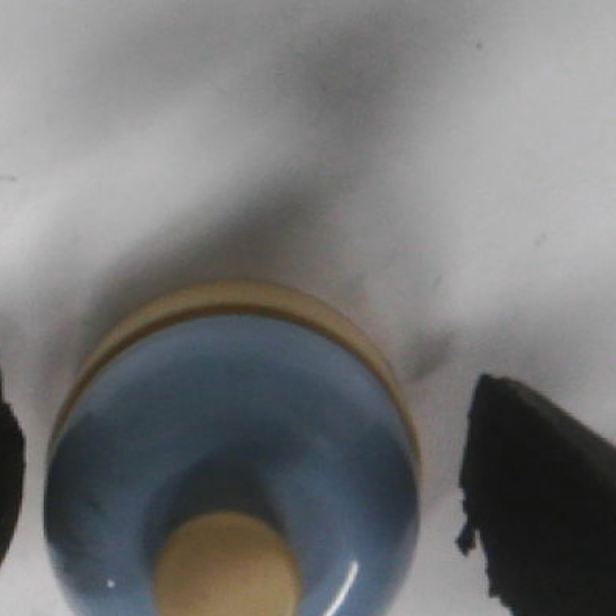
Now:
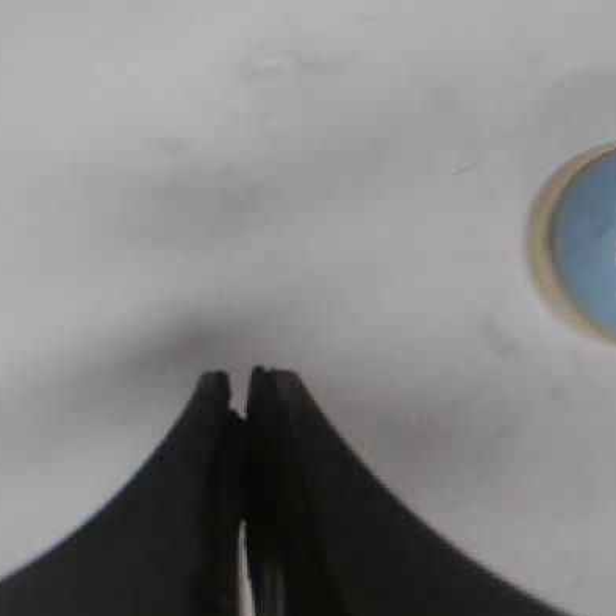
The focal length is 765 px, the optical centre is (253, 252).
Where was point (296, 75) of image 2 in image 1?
out of view
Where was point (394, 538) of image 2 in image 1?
on the gripper
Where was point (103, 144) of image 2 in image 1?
out of view
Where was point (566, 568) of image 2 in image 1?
out of view
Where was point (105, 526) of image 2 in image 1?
on the gripper
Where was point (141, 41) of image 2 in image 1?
out of view
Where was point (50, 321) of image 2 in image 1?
out of view
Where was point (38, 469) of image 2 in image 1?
out of view
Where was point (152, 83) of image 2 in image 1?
out of view
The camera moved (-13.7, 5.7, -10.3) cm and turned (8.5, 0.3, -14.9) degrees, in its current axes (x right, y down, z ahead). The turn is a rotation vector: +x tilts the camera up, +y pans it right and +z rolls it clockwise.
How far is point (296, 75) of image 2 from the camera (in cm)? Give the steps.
In image 1: out of view, so can't triangulate
Depth ≈ 23.7 cm
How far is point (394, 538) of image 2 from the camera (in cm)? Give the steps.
In image 1: it moves with the camera, so can't triangulate
Depth ≈ 7.4 cm
